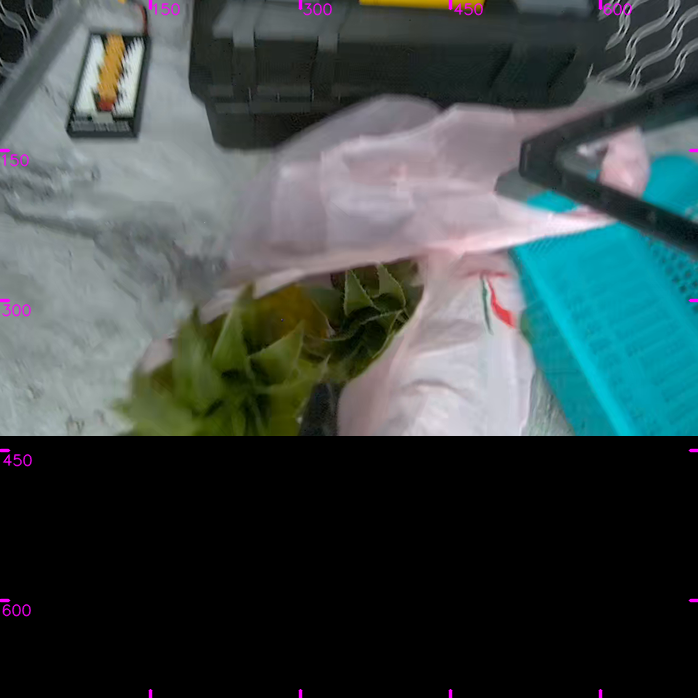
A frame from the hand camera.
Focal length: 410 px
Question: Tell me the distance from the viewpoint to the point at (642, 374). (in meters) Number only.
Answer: 0.452

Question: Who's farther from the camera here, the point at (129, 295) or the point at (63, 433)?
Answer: point at (129, 295)

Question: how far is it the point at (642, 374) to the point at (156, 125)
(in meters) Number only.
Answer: 0.591

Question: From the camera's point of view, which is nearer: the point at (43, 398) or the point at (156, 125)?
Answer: point at (43, 398)

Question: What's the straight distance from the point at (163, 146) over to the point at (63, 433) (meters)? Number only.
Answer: 0.270

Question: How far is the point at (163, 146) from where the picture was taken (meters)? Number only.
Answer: 0.469

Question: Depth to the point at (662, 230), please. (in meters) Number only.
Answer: 0.154

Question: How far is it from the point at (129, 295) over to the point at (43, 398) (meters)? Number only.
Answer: 0.095

